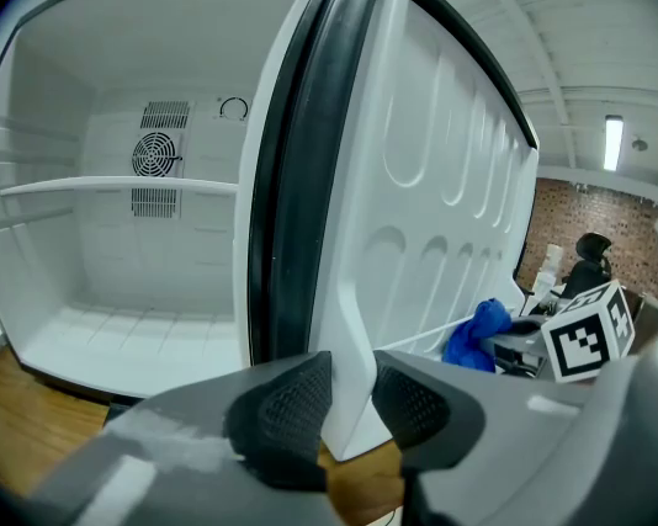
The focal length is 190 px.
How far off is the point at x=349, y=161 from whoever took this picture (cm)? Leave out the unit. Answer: 8
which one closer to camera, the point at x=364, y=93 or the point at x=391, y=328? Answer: point at x=364, y=93
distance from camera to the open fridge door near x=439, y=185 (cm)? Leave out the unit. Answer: 12
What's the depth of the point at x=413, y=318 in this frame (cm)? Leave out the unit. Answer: 17
